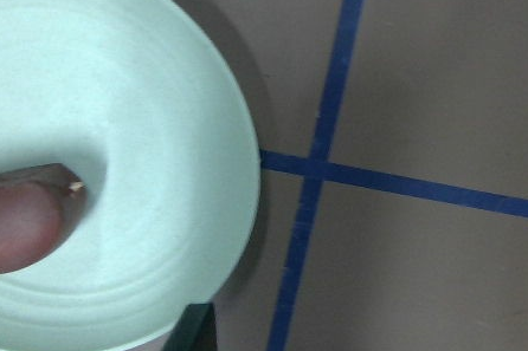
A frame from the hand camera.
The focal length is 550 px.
The straight-line distance between the gripper tips and the plate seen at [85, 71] is 7 inches.
